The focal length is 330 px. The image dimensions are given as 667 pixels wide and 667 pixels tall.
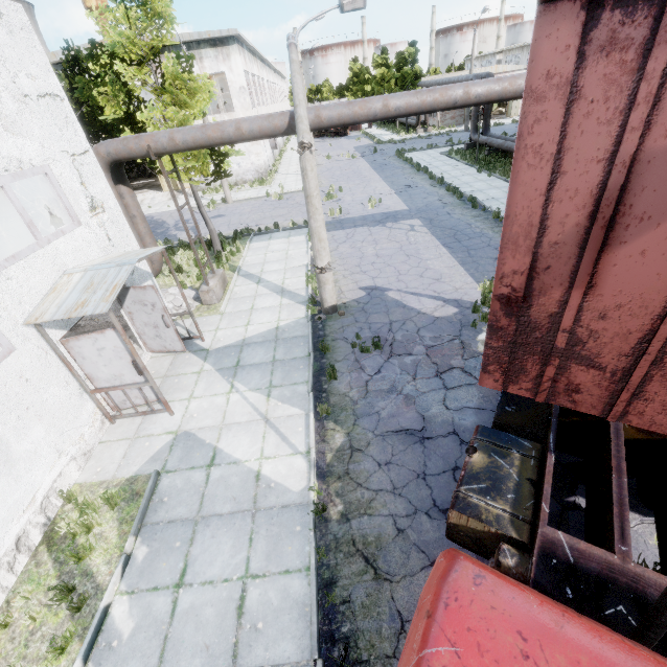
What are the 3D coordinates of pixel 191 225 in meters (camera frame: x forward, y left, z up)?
(21.30, 9.02, 6.88)

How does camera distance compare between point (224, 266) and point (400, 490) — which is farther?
point (224, 266)

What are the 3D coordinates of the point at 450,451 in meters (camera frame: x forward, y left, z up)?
(6.22, -2.17, -2.19)

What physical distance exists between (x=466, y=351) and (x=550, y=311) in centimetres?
610

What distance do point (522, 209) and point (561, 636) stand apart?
2.14 m

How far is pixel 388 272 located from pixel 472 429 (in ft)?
23.8

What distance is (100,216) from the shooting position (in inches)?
341

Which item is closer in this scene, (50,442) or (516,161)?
(516,161)

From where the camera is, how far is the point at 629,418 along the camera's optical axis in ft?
8.62

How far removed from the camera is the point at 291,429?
23.3ft

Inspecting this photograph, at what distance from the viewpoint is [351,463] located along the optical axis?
20.6ft

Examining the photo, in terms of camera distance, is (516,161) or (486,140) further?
(486,140)

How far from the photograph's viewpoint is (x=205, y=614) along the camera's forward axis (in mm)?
4667

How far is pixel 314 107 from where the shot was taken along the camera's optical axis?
30.2ft

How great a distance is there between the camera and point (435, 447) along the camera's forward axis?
6.31m

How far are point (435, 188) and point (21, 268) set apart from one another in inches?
809

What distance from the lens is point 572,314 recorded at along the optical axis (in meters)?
2.32

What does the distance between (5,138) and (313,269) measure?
854 centimetres

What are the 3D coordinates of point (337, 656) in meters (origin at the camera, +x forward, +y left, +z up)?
(4.16, -0.05, -4.01)

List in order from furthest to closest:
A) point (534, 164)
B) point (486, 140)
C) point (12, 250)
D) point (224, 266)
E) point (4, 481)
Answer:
point (486, 140) > point (12, 250) > point (224, 266) > point (4, 481) > point (534, 164)

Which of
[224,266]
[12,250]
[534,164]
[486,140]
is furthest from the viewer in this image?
[486,140]

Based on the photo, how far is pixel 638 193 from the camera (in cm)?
178

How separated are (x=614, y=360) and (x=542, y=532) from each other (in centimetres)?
217
